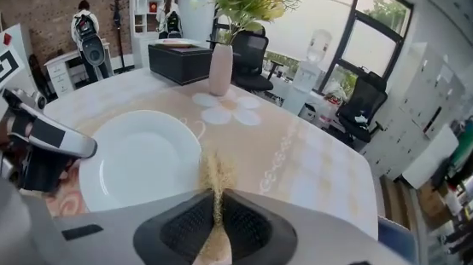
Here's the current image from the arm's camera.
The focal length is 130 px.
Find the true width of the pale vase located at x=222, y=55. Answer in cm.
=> 5.2 cm.
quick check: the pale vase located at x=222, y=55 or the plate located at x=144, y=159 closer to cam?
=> The plate.
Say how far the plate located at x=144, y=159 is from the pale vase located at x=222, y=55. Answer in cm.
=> 26.2 cm.
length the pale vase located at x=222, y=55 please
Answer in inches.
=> 5.0 in.
